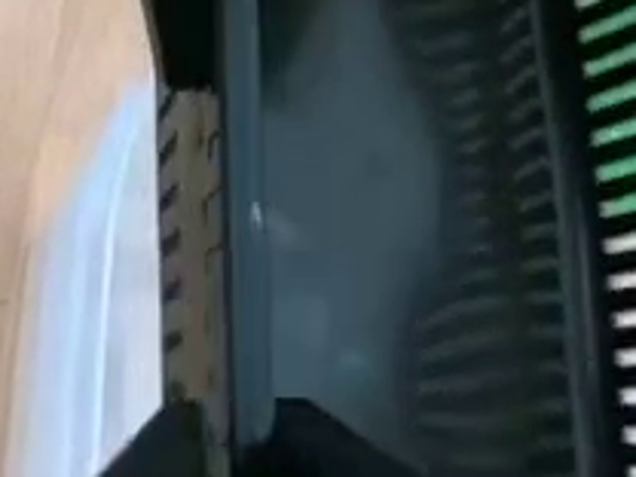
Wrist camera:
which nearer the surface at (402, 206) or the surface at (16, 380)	the surface at (402, 206)
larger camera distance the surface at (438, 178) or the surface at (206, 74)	the surface at (438, 178)
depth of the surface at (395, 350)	187 mm
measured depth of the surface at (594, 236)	213 mm
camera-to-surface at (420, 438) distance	186 mm
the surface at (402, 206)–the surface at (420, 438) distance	44 mm
